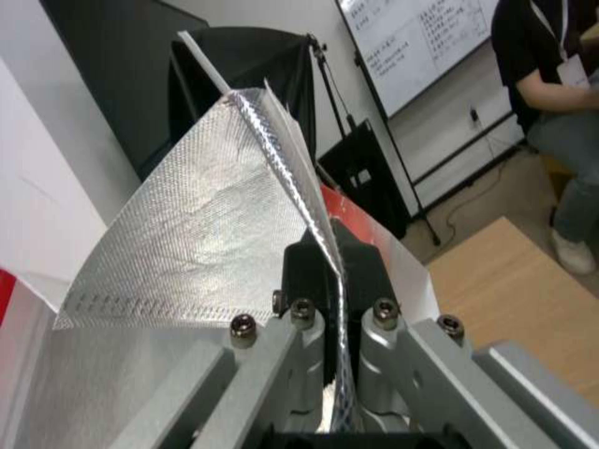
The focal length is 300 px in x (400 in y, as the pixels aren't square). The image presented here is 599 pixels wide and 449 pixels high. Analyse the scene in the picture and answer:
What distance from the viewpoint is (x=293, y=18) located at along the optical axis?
2383 mm

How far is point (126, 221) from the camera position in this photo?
0.163m

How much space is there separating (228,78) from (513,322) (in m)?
1.071

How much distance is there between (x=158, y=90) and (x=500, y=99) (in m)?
2.595

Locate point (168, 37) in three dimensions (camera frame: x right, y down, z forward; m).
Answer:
(-0.525, -0.559, 1.183)

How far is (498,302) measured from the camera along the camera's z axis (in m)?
0.488

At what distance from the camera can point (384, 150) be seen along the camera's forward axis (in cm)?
263.9

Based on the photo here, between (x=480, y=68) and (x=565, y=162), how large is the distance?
4.630 feet

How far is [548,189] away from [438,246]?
71.7 cm

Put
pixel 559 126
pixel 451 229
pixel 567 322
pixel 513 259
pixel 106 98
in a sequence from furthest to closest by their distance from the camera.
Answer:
pixel 451 229 → pixel 559 126 → pixel 106 98 → pixel 513 259 → pixel 567 322

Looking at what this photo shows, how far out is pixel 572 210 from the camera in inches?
52.34

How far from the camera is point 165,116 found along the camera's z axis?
1.009 m

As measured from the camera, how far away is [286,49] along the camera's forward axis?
1261 mm

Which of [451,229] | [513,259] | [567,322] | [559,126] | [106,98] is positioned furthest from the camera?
[451,229]

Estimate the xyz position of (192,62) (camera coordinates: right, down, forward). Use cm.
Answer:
(-40.8, -45.6, 112.0)

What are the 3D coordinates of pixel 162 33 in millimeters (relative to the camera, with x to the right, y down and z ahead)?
(-539, -559, 1160)

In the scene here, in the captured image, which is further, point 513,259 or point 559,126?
point 559,126

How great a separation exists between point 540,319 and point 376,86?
210.9 cm

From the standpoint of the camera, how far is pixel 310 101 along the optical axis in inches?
50.17

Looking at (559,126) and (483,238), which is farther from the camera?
(559,126)

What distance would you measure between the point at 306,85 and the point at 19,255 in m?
1.069

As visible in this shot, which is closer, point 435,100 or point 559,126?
point 559,126

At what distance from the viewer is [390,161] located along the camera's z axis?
8.718 ft
